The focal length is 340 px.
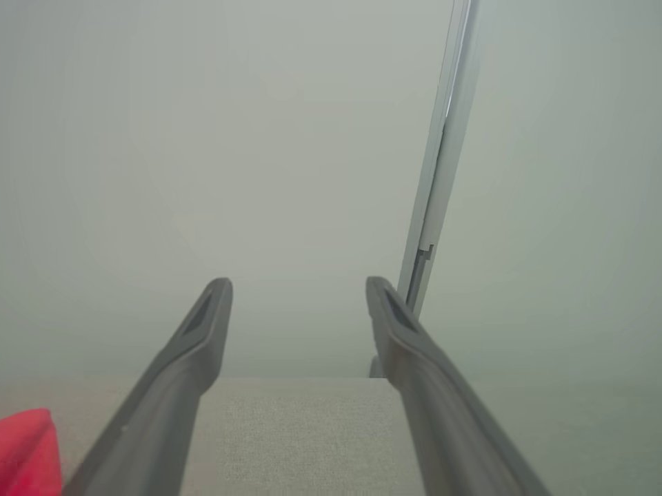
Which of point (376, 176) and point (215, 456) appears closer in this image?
point (215, 456)

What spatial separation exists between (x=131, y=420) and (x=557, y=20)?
91.0 cm

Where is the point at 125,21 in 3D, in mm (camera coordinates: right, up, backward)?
(-317, 353, -503)

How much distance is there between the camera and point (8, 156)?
50.3 cm

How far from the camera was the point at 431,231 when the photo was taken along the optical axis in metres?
0.74

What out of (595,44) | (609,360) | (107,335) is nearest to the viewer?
(107,335)

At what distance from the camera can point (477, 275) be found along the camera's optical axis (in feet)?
2.59

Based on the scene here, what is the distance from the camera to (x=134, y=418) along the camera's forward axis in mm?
56

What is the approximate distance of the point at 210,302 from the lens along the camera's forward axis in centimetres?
8.9

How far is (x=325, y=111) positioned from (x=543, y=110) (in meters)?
0.45

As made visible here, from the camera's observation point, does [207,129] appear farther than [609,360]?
No

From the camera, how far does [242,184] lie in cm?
61.4

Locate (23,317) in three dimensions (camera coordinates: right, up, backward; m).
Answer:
(-0.573, -0.130, -0.569)

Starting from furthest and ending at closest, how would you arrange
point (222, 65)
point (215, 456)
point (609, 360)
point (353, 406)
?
point (609, 360)
point (222, 65)
point (353, 406)
point (215, 456)

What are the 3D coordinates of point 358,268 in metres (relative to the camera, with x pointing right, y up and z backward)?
(0.056, -0.044, -0.714)

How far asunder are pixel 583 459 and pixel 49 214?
832 millimetres

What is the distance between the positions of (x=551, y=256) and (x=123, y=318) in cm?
94.0

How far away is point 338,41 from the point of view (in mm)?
594

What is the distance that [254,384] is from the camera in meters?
0.43

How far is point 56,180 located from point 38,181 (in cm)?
3.0

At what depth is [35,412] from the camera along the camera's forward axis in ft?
0.74

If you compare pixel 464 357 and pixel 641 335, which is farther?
pixel 641 335

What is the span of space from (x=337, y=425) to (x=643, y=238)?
0.93 meters
